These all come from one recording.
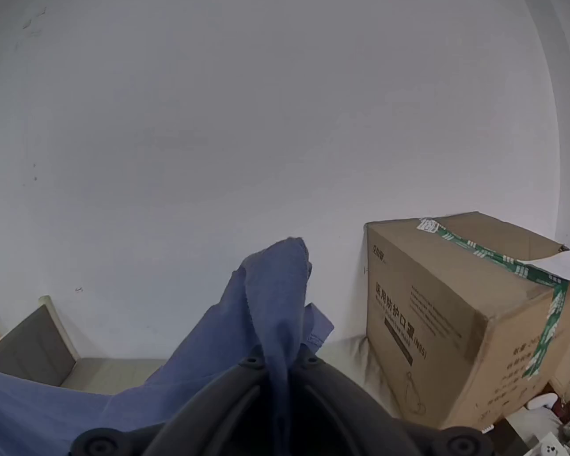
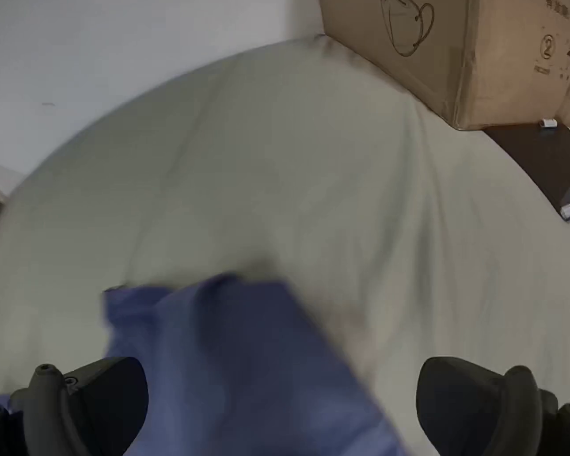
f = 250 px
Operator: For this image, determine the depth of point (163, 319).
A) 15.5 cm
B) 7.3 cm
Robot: A
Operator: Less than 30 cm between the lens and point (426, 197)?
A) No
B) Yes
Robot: B
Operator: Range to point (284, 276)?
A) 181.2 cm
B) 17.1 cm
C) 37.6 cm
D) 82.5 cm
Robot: B
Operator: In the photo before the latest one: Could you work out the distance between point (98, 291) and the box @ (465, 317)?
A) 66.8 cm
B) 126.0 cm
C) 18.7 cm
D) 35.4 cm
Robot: B
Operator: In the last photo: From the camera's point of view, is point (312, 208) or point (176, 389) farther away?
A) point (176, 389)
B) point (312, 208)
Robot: B
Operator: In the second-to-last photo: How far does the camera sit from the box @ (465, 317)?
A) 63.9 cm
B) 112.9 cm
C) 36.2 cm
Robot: C
